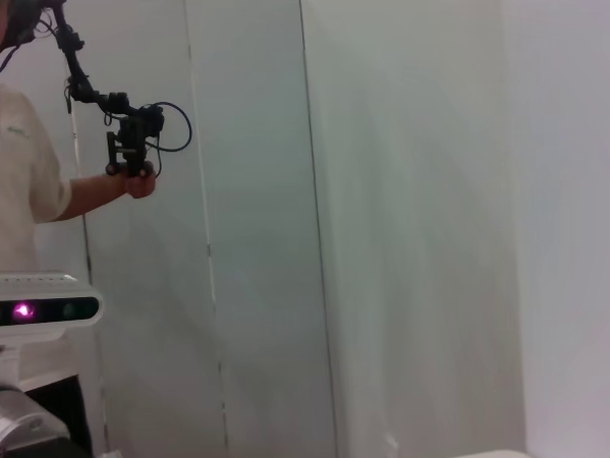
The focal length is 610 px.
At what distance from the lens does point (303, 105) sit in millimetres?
2010

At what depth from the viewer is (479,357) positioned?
3.696 feet

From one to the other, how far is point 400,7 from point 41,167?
33.00 inches

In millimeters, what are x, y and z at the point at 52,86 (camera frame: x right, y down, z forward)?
(-773, -438, 1909)

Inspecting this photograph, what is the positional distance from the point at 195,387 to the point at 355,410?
53.2cm

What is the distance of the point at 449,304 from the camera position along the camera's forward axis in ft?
3.985

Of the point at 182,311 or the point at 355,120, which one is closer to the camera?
the point at 355,120

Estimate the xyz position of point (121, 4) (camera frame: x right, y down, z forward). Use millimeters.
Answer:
(-570, -699, 1940)

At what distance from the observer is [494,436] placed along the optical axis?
1105 millimetres

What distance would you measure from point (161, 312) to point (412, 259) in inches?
37.65

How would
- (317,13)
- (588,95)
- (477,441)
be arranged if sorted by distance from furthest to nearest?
(317,13) > (477,441) > (588,95)

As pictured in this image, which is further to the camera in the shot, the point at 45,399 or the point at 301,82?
the point at 301,82

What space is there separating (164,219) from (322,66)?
689 millimetres

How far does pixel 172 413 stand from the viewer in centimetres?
199.0

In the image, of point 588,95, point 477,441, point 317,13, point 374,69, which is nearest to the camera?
point 588,95

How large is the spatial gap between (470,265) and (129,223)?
1.200 m

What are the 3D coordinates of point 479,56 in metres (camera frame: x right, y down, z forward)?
(0.286, -0.284, 1.021)

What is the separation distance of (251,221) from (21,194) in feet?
2.743

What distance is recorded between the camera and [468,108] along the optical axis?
1.073 m

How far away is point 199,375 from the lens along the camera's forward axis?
199.7cm

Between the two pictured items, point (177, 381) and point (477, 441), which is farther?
point (177, 381)

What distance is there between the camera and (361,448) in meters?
1.831

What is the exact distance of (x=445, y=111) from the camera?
114.8 cm
